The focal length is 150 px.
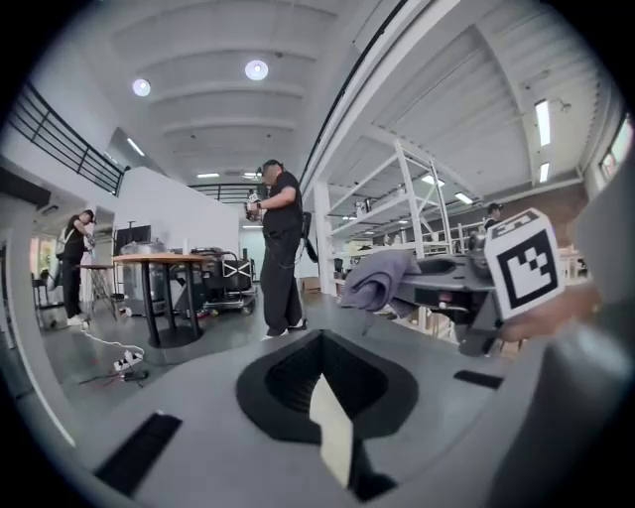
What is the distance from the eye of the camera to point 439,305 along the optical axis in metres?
0.134

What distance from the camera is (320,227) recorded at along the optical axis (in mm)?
2945

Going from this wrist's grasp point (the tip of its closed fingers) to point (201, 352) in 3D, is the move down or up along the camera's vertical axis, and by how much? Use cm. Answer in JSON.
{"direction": "down", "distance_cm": 68.2}

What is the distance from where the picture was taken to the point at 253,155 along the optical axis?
219.77 inches

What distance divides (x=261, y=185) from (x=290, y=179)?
453.4cm

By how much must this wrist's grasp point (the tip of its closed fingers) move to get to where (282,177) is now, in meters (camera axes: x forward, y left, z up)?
(1.150, 0.349, 0.775)

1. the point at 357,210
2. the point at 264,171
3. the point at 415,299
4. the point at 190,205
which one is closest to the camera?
the point at 415,299

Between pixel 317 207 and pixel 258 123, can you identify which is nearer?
pixel 317 207

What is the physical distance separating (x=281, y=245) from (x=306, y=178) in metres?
2.824

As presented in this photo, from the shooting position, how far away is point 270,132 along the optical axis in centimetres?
459.8

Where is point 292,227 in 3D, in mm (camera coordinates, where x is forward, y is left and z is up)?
(1225, 228, 234)

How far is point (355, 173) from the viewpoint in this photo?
309.6 centimetres

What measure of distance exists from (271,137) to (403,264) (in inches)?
271.98

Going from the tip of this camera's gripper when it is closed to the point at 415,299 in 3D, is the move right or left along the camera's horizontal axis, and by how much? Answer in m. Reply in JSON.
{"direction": "right", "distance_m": 0.107}

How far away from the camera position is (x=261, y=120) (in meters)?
4.014

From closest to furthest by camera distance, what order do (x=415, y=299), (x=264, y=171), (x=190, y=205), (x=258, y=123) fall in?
(x=415, y=299) < (x=264, y=171) < (x=190, y=205) < (x=258, y=123)

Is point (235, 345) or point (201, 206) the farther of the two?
point (201, 206)

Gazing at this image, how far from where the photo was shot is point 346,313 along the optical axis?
173.3cm

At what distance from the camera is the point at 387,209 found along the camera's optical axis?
1.453 m

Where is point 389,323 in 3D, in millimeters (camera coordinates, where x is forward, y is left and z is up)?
(1288, -670, -657)

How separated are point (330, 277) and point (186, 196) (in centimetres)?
389.8

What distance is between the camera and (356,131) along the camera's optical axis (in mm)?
1664

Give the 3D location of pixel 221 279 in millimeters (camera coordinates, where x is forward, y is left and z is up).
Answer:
(1670, 1222, -297)

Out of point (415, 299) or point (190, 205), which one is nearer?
point (415, 299)

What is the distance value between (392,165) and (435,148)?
197.6 centimetres

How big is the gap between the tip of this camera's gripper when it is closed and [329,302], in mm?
2274

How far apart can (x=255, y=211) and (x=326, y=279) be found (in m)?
1.969
